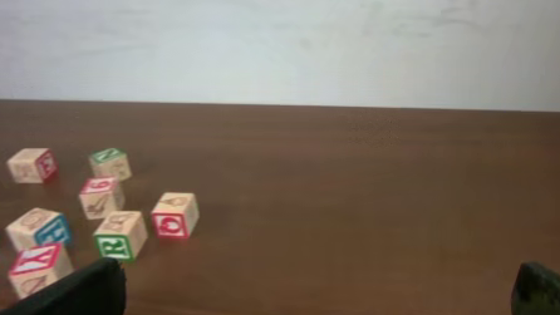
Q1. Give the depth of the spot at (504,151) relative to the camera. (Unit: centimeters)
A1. roughly 48.8 cm

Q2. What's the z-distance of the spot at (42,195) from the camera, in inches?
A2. roughly 18.6 in

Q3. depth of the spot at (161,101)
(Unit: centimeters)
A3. roughly 68.6 cm

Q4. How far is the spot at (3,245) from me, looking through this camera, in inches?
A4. roughly 15.9 in

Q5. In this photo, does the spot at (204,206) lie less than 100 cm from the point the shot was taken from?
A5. yes

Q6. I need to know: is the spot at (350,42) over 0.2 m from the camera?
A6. yes

